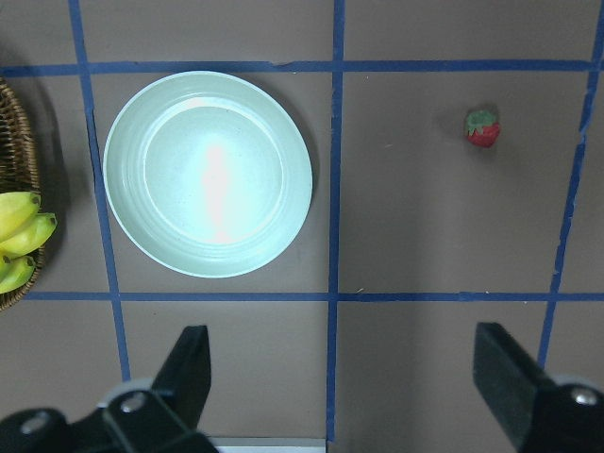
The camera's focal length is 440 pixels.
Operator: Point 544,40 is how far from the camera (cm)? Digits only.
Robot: 39.9
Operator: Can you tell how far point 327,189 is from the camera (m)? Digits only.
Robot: 0.445
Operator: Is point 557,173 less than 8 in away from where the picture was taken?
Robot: No
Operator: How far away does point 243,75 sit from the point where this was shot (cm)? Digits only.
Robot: 41.1
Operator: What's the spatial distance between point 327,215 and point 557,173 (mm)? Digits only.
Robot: 233
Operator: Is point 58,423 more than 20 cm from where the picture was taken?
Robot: No
